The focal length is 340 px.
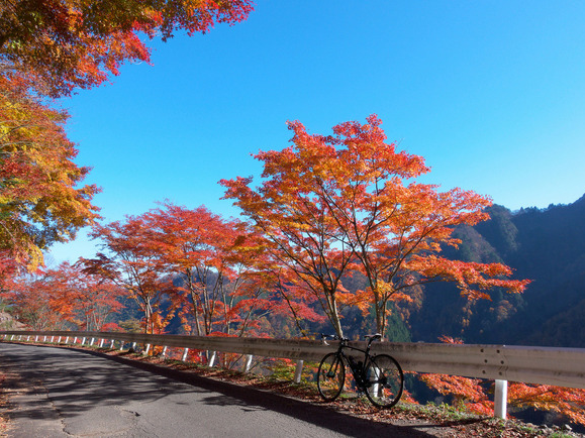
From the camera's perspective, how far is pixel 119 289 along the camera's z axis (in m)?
31.2

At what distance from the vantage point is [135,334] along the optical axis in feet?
40.8

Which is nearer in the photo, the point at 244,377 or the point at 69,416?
the point at 69,416

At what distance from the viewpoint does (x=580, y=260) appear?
76432 mm

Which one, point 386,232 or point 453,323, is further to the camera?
point 453,323

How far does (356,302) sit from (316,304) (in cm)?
4992

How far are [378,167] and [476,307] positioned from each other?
73.7 m

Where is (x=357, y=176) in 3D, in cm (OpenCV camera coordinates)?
(176, -116, 916)

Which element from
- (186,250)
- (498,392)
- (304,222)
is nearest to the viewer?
(498,392)

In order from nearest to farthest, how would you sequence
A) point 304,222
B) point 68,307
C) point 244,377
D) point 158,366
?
point 244,377 → point 158,366 → point 304,222 → point 68,307

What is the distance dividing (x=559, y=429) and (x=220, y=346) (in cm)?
635

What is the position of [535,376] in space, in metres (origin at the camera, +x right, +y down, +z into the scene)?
(2.36, 1.53, 3.25)

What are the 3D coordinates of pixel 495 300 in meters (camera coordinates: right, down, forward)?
(40.95, 16.38, 67.60)

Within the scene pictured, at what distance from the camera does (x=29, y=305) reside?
34888 mm

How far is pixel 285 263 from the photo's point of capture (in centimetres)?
1277

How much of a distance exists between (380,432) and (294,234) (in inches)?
353

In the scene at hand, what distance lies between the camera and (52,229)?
13900mm

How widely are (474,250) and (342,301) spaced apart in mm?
70029

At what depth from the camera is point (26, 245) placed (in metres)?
11.5

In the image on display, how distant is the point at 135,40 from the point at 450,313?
83.0 meters

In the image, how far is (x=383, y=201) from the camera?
9417mm

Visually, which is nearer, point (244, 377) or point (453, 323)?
point (244, 377)

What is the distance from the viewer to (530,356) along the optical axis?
3.31 m
